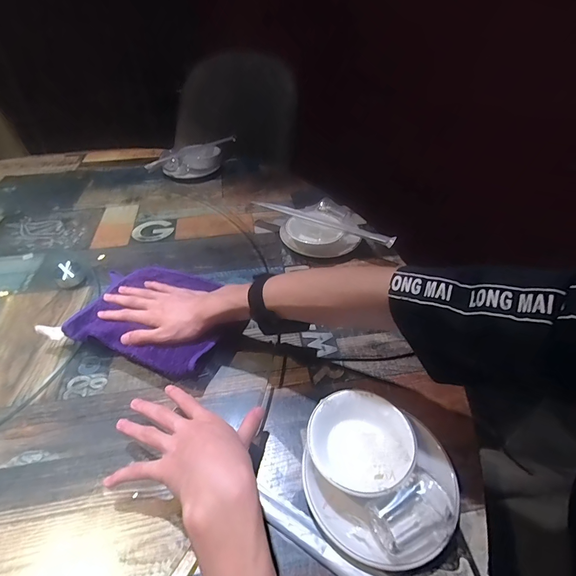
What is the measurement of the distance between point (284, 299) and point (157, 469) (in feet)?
0.68

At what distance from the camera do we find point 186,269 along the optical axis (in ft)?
2.11

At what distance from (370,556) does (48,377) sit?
1.509ft

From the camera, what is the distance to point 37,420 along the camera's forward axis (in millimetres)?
427

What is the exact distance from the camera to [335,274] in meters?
0.37

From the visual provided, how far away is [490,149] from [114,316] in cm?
58.0

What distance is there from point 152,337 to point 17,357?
0.22m

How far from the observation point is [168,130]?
6.723 ft

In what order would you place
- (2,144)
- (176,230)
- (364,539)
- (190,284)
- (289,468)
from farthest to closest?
1. (2,144)
2. (176,230)
3. (190,284)
4. (289,468)
5. (364,539)

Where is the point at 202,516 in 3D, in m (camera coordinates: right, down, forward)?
(-0.064, 0.170, 0.250)

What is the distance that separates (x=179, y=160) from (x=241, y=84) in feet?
1.12

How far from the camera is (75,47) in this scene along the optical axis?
5.646 ft

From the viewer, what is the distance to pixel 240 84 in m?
1.04

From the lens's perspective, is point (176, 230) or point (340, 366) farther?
point (176, 230)

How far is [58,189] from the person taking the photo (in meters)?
0.88

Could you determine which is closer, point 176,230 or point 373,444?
point 373,444

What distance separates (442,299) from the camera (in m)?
0.29

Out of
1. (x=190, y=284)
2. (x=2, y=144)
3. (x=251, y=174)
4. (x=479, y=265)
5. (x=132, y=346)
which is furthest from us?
(x=2, y=144)

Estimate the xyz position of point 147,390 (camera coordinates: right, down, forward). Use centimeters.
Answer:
(-19.1, 13.9, 45.5)

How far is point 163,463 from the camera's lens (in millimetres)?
318

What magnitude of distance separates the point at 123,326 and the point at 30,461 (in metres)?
0.18

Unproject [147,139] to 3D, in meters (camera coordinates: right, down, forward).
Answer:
(-0.848, -0.899, 2.038)
